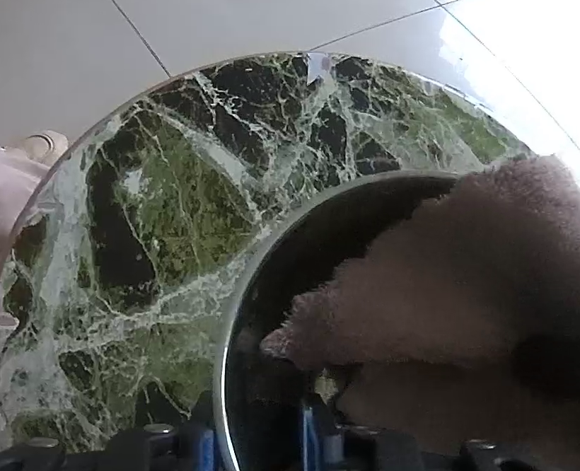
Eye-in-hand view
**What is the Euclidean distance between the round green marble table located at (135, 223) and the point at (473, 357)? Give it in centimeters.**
14.1 cm

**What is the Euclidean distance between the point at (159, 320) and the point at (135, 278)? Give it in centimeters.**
2.0 cm

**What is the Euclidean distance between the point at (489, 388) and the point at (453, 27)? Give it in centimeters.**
99.8 cm

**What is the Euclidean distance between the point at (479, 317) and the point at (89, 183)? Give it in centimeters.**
16.6 cm

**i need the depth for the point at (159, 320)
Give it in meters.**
0.196 m

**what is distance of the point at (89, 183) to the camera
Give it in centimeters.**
21.9 cm

